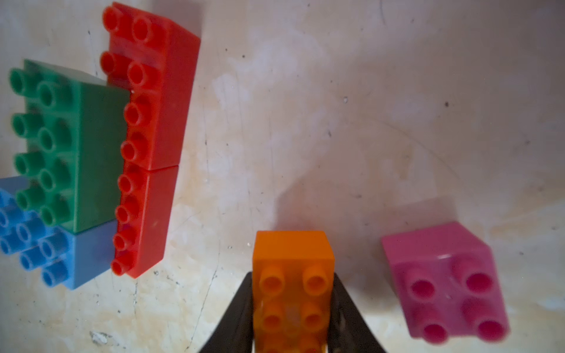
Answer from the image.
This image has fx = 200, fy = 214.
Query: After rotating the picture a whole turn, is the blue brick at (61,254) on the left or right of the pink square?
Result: Left
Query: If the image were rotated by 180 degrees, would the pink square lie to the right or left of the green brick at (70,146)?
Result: Left
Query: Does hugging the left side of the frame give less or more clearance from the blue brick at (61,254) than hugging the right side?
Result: Less
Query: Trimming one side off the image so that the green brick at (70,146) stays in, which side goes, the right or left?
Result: Right
